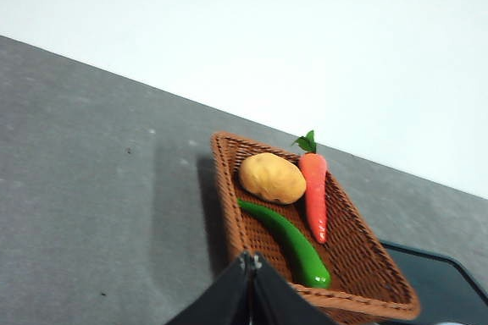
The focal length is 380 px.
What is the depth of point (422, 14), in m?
0.765
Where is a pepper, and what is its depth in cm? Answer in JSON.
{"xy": [286, 240], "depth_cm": 42.4}
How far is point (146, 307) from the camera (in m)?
0.311
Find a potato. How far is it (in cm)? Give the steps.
Location: (272, 177)
Opposite edges: (242, 163), (303, 194)
Size in the image = √((303 - 242)² + (194 - 163)²) = 68 px
Real size ≈ 9.1 cm
Distance from the camera = focal length · real size / size in the image = 380 · 9.1 / 68 = 50.9 cm
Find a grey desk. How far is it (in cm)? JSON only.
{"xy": [83, 204], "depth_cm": 37.9}
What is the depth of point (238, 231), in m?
0.345
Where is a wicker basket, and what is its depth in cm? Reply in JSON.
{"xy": [226, 204], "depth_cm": 37.9}
